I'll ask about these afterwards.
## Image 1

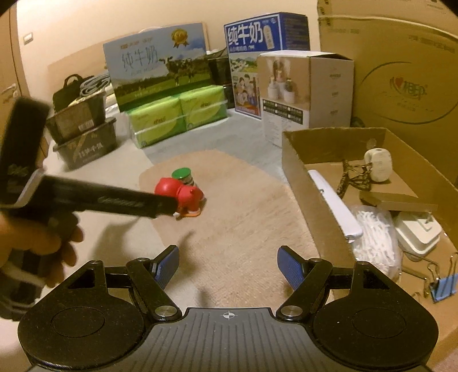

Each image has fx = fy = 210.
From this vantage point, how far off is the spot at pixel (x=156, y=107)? ~18.2 inches
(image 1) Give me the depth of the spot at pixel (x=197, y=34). ~18.0 inches
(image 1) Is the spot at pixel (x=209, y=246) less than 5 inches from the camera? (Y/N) N
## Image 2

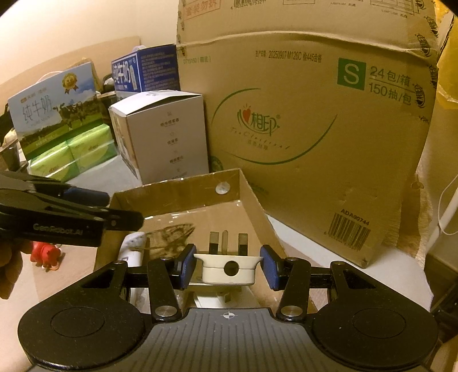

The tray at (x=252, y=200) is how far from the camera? ~12.1 inches
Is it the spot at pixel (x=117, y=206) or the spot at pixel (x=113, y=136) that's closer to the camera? The spot at pixel (x=117, y=206)
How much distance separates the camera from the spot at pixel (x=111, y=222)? ~6.2 inches
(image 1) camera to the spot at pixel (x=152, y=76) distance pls ~18.4 inches
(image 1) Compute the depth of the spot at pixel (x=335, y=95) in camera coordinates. ~12.0 inches
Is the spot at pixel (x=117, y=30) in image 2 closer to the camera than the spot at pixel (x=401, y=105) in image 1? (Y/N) N
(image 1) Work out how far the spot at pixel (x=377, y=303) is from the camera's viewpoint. ~2.0 inches
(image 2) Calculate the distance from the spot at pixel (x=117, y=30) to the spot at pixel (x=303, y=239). ~77.9 inches
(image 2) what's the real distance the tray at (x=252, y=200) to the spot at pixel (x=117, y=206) ~8.4 inches
